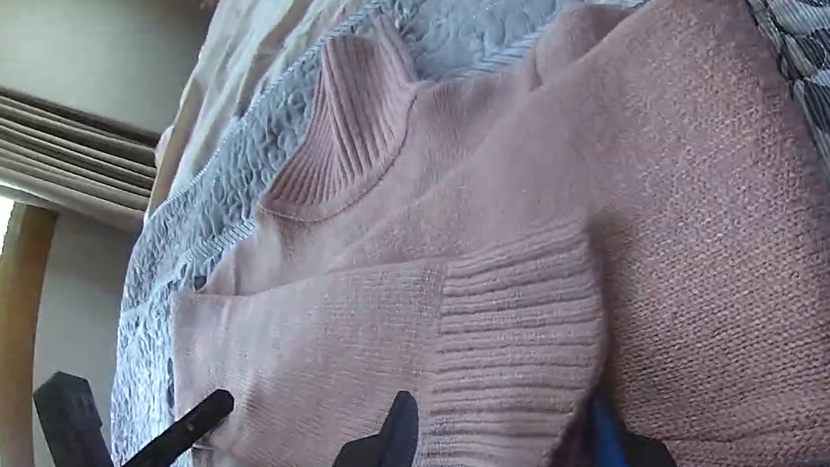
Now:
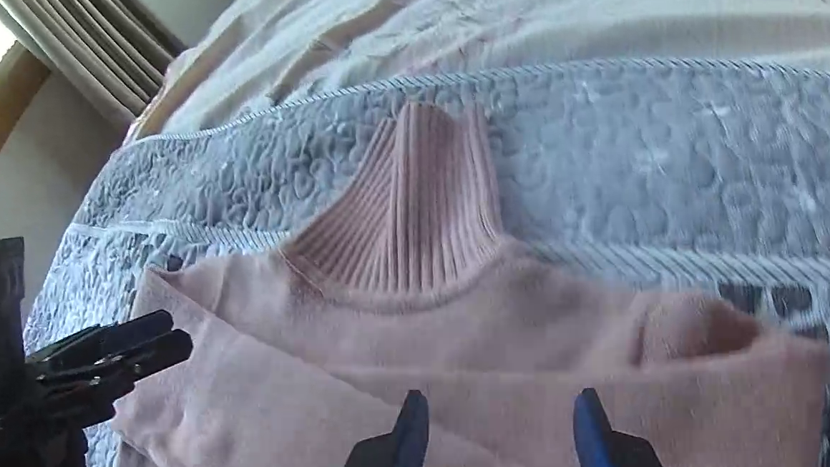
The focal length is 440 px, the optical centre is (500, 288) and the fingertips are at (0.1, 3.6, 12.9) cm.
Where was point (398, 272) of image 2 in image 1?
[352, 165]
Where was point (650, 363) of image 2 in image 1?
[549, 77]
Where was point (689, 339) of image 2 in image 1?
[577, 42]
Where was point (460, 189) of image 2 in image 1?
[382, 78]
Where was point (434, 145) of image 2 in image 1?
[354, 62]
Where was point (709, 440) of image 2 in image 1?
[634, 108]
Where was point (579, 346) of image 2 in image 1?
[495, 119]
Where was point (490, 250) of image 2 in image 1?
[407, 98]
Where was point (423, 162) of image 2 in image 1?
[347, 77]
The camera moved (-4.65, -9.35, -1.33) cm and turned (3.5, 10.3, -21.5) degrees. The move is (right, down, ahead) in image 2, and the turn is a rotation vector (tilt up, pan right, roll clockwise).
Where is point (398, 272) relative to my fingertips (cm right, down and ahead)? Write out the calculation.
Match in image 1: (352, 165)
Lens distortion: too large to triangulate
Depth by eye ≈ 26.8 cm
Right of the camera = (x - centre x) × depth / focal length = (398 - 500) × 26.8 / 440 = -6.2 cm
Down from the camera = (y - centre y) × depth / focal length = (272 - 288) × 26.8 / 440 = -1.0 cm
Offset = (right, down, depth) - fingertips = (-6.2, -1.0, 26.8) - (0.1, 3.6, 12.9) = (-6.3, -4.6, 13.9) cm
Between the fingers? no
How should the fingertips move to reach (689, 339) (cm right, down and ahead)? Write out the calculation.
Match in image 1: (577, 42)
Lens distortion: too large to triangulate
Depth by eye ≈ 17.2 cm
Right of the camera ≈ 7.9 cm
Down from the camera ≈ 2.1 cm
Offset = (right, down, depth) - fingertips = (7.9, 2.1, 17.2) - (0.1, 3.6, 12.9) = (7.8, -1.5, 4.3) cm
Between the fingers? no
